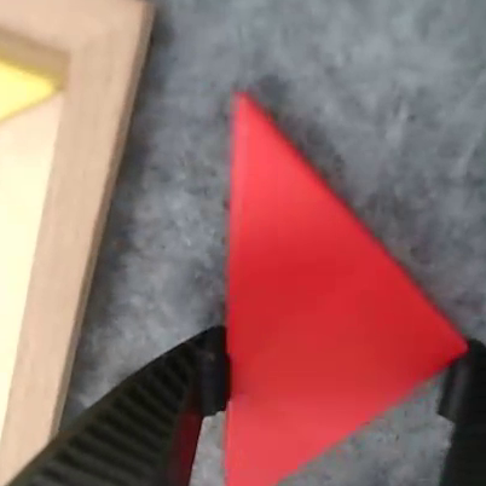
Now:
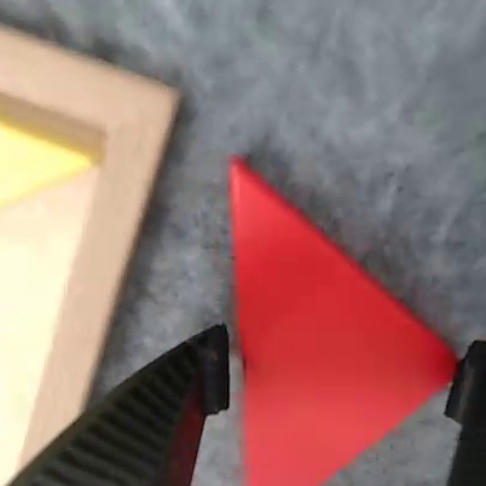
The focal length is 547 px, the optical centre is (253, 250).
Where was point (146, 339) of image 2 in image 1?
[134, 298]
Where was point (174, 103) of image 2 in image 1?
[148, 18]
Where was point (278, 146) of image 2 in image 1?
[271, 70]
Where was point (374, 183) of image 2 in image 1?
[383, 111]
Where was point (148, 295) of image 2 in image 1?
[132, 249]
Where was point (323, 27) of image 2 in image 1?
out of view
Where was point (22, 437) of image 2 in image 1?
[2, 405]
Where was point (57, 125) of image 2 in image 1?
[13, 47]
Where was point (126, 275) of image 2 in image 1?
[105, 224]
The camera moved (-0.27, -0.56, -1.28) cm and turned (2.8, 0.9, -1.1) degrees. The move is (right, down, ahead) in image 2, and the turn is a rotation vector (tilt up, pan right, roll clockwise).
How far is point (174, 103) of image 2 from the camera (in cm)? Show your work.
In image 1: (148, 18)
Lens distortion: small
With the camera's turn undone = (148, 18) rotated by (-2.8, -0.9, 1.1) degrees = (145, 46)
Parallax in y = 46 − 103 = -57 px
Pixels from centre = 46 − 250 = -204 px
Depth = (focal length × move down − pixels from centre × move ahead) / parallax = (547 × (-0.56) − (-204) × (-1.28)) / (-57) = (-306.32 − 261.12) / (-57) = -567.44 / (-57) = 10.0 cm
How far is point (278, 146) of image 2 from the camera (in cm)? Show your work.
In image 1: (271, 70)
Lens distortion: small
With the camera's turn undone = (271, 70) rotated by (-2.8, -0.9, 1.1) degrees = (265, 100)
Parallax in y = 100 − 146 = -46 px
Pixels from centre = 100 − 250 = -150 px
Depth = (focal length × move down − pixels from centre × move ahead) / parallax = (547 × (-0.56) − (-150) × (-1.28)) / (-46) = (-306.32 − 192) / (-46) = -498.32 / (-46) = 10.8 cm
